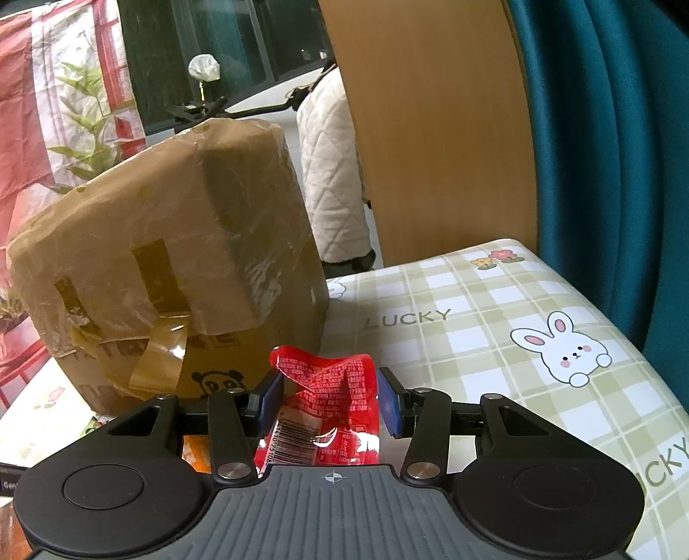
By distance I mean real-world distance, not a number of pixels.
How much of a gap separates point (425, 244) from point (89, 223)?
1.758 ft

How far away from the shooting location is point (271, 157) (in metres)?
0.246

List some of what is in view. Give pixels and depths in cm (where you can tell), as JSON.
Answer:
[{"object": "crinkled red packet", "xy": [339, 379], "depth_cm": 13.3}, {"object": "teal curtain", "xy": [603, 129]}]

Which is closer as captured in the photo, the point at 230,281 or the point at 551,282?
the point at 230,281

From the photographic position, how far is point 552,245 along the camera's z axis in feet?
1.369

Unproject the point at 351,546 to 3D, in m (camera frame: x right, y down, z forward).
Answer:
(0.003, 0.037, 0.039)

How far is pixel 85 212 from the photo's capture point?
0.164 m

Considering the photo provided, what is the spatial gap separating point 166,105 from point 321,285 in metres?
1.769

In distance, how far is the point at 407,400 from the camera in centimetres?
10.0

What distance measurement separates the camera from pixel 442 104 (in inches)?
16.53

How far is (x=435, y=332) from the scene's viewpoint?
0.301m

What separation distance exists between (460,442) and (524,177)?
435 mm

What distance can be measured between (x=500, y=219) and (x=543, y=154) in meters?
0.140

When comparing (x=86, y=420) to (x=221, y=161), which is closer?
(x=221, y=161)

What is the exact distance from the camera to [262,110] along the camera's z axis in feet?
3.934

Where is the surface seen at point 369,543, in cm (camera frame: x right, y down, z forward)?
(0.6, 3.8, 4.0)

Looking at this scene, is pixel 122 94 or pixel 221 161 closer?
pixel 221 161

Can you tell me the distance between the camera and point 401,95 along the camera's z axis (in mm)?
445
